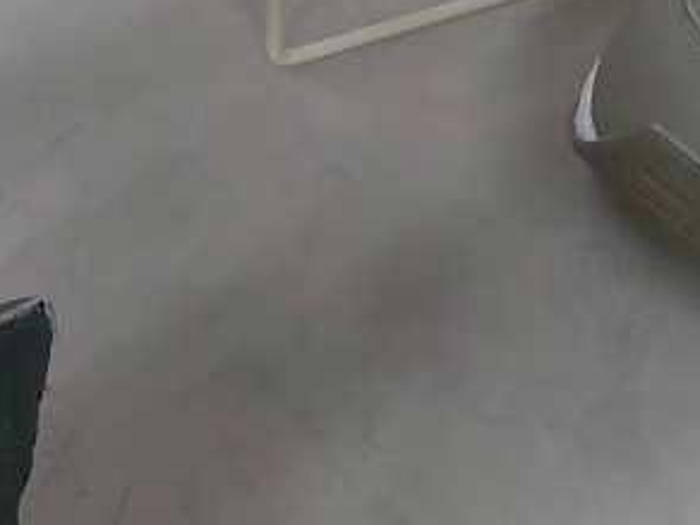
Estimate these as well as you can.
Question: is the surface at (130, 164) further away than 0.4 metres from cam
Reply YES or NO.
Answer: NO.

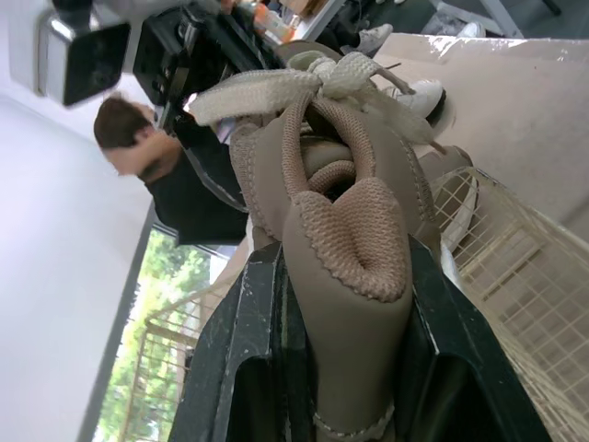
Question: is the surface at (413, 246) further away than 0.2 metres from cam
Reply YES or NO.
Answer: NO.

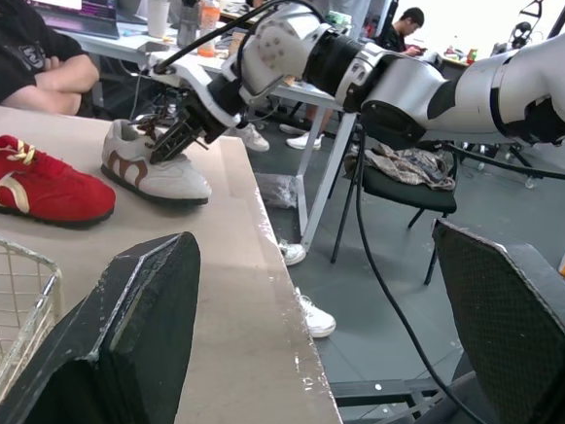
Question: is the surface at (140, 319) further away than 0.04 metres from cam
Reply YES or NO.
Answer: YES.

